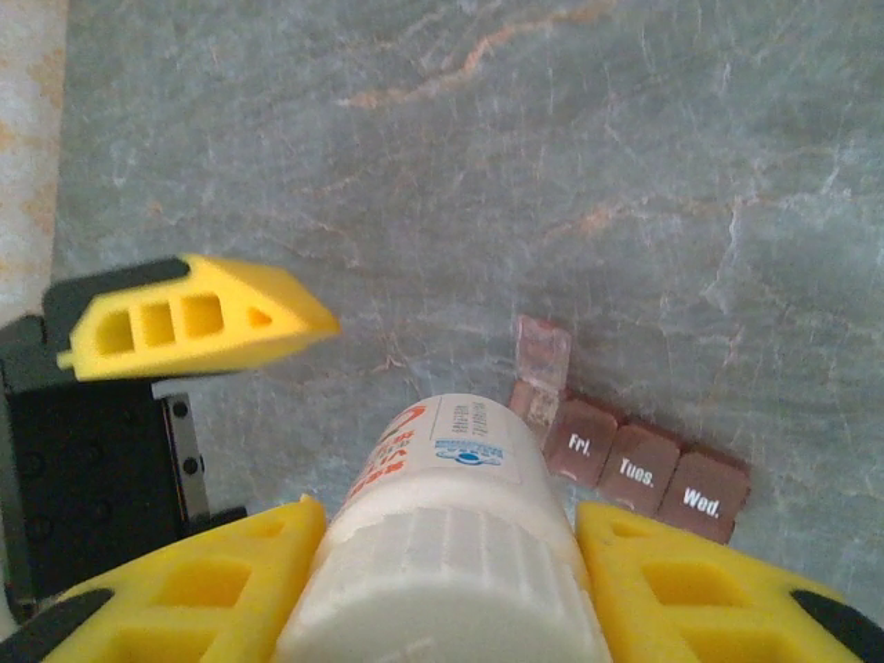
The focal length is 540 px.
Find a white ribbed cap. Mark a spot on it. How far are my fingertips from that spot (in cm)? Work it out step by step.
Where the fingertips would meet: pixel (449, 530), depth ≈ 9.3 cm
White ribbed cap: pixel (431, 586), depth ≈ 5.9 cm
Forward = object depth − fingertip depth = 5.9 − 9.3 = -3.4 cm
Right of the fingertips ≈ -0.2 cm
Down from the fingertips ≈ -0.7 cm
Straight-line distance = √(forward² + right² + down²) = √((-3.4)² + (-0.2)² + (-0.7)²) = 3.5 cm
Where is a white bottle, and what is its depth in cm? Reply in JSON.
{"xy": [449, 560], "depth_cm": 6.1}
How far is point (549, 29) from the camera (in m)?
0.270
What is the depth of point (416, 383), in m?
0.333
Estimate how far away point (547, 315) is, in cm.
28.5
